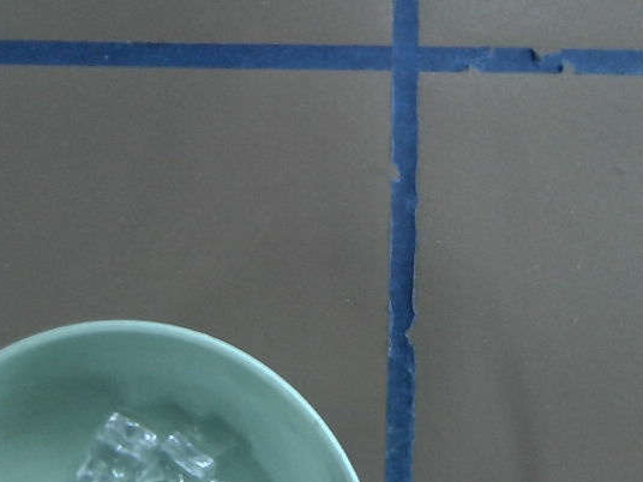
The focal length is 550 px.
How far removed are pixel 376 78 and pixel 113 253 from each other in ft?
0.386

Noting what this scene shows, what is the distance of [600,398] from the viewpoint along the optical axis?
19.8cm

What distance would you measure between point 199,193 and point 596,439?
6.56 inches

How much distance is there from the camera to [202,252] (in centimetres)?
20.2

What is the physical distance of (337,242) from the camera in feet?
0.667

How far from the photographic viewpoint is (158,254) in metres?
0.202

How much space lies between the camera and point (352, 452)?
0.194m

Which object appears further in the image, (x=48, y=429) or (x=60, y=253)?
(x=60, y=253)

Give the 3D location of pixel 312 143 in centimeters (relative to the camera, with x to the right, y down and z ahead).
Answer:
(-0.3, -3.6, 20.8)

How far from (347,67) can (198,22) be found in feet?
0.196

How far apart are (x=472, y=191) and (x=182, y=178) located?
0.107 metres

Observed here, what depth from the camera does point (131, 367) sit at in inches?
6.83

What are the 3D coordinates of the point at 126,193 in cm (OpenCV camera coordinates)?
(-7.3, -1.8, 20.5)

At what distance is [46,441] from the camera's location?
17.6 cm

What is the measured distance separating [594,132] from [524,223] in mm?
43

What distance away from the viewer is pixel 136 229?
20.3 cm

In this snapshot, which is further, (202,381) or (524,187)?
(524,187)

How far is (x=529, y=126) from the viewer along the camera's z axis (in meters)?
0.210

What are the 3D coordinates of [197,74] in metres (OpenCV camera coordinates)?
(-0.047, -0.063, 0.211)

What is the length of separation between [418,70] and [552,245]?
8.2 centimetres

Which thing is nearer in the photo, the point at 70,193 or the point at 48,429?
the point at 48,429
